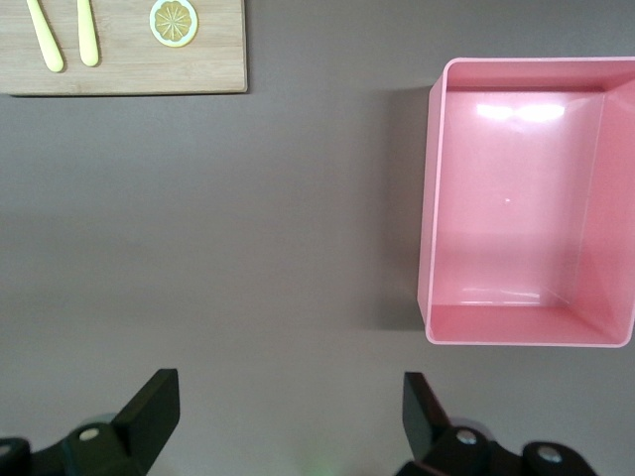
The range from the camera to pixel (237, 272) is 55.9 centimetres.
From the viewpoint of this photo, pixel (377, 24) is 48.4 centimetres away.
distance from pixel (329, 410) to pixel (98, 149) is roughly 51.4 centimetres
The real-world distance between pixel (237, 272) and pixel (191, 102) is approximately 24.2 centimetres.
The camera is separated from pixel (278, 143) by 52.0 centimetres.
Pixel (329, 410) sits deeper in the scene than pixel (191, 102), by 8.6 centimetres.
The depth at pixel (98, 149) is 53.1 centimetres.
